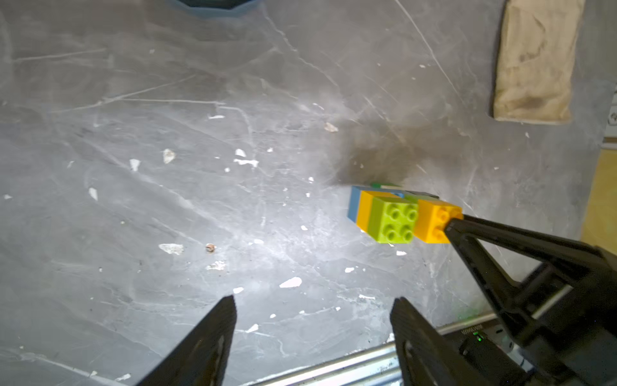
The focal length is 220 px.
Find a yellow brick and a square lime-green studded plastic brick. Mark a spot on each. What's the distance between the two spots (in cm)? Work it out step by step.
Yellow brick: pixel (435, 212), depth ≈ 17.9 cm
Square lime-green studded plastic brick: pixel (393, 212), depth ≈ 18.1 cm
Difference in the image plane ≈ 3.5 cm
Depth difference = 18.1 - 17.9 = 0.2 cm
Total distance = √(difference in the image plane² + depth difference²) = √(3.5² + 0.2²) = 3.5 cm
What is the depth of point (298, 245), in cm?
26.0
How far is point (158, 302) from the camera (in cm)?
23.1
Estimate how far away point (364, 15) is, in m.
0.229
